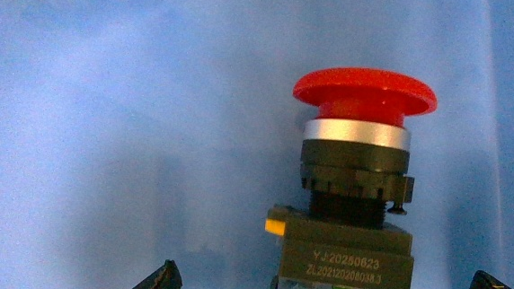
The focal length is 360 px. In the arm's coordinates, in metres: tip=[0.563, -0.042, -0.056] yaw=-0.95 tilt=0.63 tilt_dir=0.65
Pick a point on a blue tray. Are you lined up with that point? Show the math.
Blue tray: pixel (136, 151)
Spot straight below the gripper: (318, 267)
Offset right in the image ≈ -0.061 m
Offset up in the image ≈ 0.036 m
Image right, in the arm's axes = (cos(yaw), sin(yaw)) = (cos(-0.95), sin(-0.95)) = (0.582, -0.813)
Image up, in the arm's axes = (-sin(yaw), cos(yaw)) = (0.813, 0.582)
Move = offset right × image right + offset up × image up = -0.061 × (0.582, -0.813) + 0.036 × (0.813, 0.582) = (-0.006, 0.071) m
New position = tip + move = (0.563, -0.042) + (-0.006, 0.071) = (0.557, 0.029) m
Length of the move = √((-0.006)² + 0.071²) = 0.071 m
Lined up (within 0.02 m)? 0.071 ≥ 0.02, so no
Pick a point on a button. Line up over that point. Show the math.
Button: pixel (346, 241)
Spot straight below the gripper: (318, 267)
Offset right in the image ≈ 0.006 m
Offset up in the image ≈ 0.008 m
Image right, in the arm's axes = (cos(yaw), sin(yaw)) = (cos(-0.95), sin(-0.95)) = (0.582, -0.813)
Image up, in the arm's axes = (-sin(yaw), cos(yaw)) = (0.813, 0.582)
Move = offset right × image right + offset up × image up = 0.006 × (0.582, -0.813) + 0.008 × (0.813, 0.582) = (0.010, 0.000) m
New position = tip + move = (0.563, -0.042) + (0.010, 0.000) = (0.573, -0.042) m
Length of the move = √(0.010² + 0.000²) = 0.010 m
Lined up before moving (within 0.02 m)? 0.010 < 0.02, so yes
